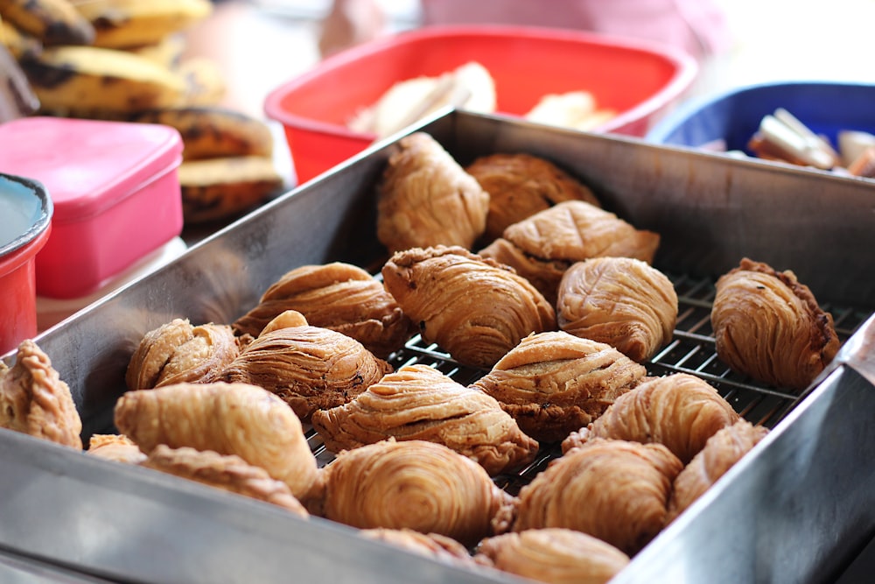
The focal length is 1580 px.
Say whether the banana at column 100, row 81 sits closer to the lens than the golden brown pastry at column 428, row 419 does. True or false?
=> False
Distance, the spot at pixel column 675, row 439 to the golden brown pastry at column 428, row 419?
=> Best guess: 11.7 centimeters.
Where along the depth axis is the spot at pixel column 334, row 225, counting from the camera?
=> It's about 94.2 centimeters away.
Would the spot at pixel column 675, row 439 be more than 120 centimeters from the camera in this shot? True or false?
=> False
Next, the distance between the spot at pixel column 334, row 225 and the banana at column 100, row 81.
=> That's roughly 27.0 centimeters.
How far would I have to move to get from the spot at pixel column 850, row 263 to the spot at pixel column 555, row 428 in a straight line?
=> About 22.4 centimeters.
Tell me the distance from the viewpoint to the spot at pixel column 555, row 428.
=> 78.1 centimeters.
